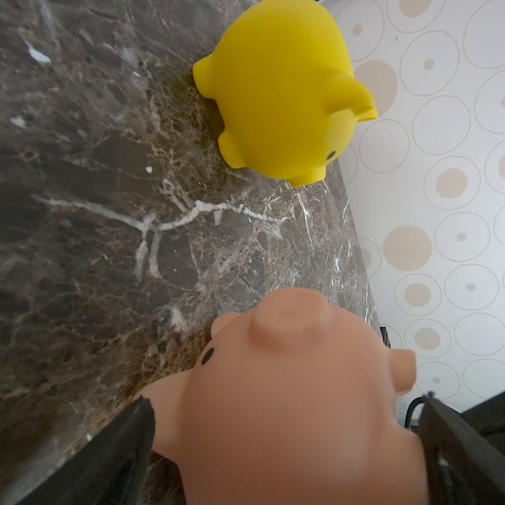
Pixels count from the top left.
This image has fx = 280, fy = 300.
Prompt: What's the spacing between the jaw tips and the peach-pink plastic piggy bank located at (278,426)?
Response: 0.4 in

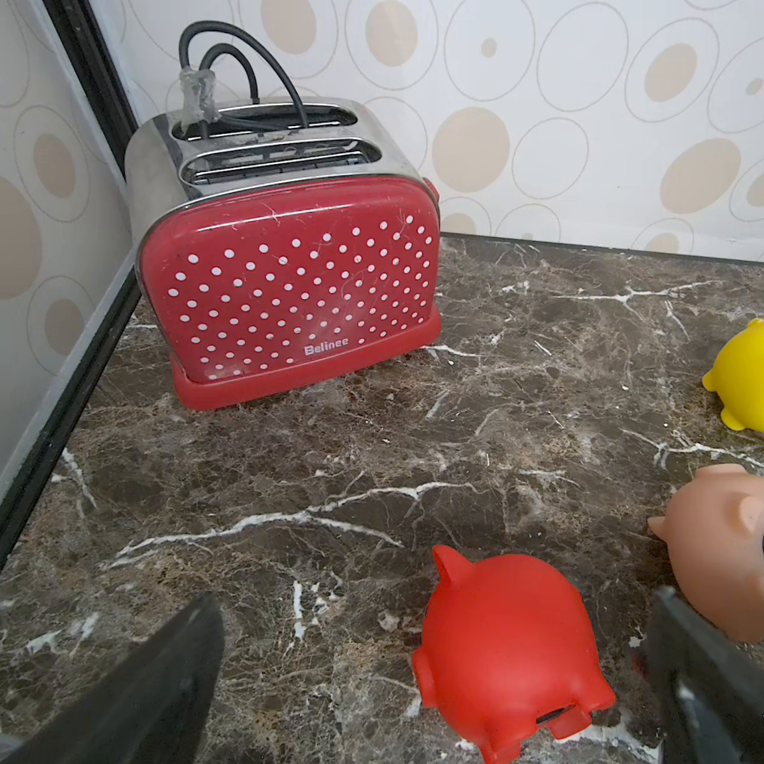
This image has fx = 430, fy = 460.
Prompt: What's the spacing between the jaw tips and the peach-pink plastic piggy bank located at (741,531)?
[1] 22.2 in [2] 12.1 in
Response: 2

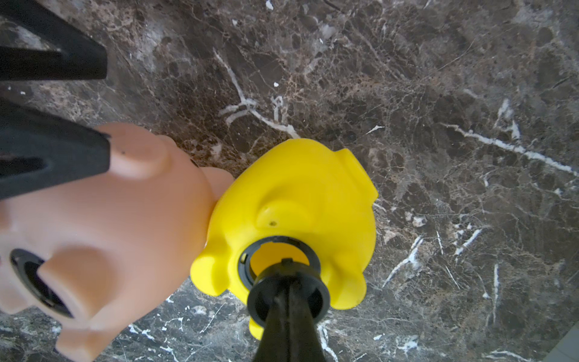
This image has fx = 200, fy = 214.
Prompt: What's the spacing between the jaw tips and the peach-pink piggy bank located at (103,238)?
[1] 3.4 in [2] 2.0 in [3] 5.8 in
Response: 1

